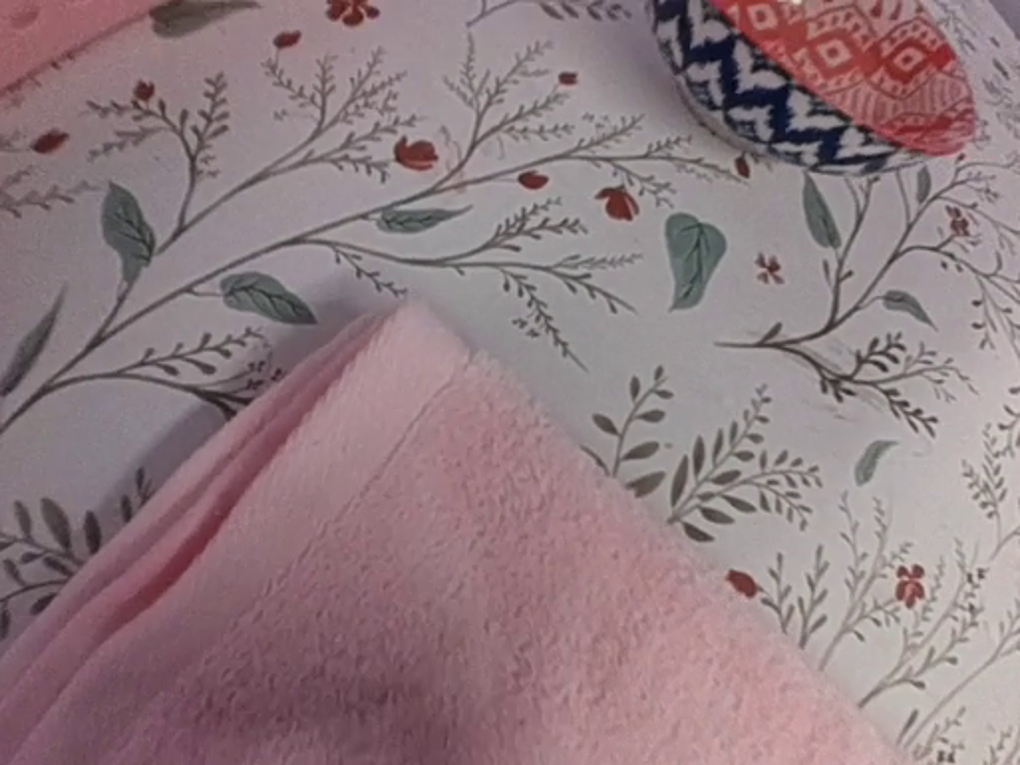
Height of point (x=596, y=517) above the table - 17 millimetres
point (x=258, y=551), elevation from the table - 18 millimetres
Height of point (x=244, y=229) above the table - 0 millimetres
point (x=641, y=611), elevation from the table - 17 millimetres
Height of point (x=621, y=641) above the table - 16 millimetres
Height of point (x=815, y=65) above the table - 16 millimetres
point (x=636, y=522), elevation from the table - 18 millimetres
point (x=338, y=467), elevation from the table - 20 millimetres
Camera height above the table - 136 millimetres
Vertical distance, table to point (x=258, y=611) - 15 millimetres
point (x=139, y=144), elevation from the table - 0 millimetres
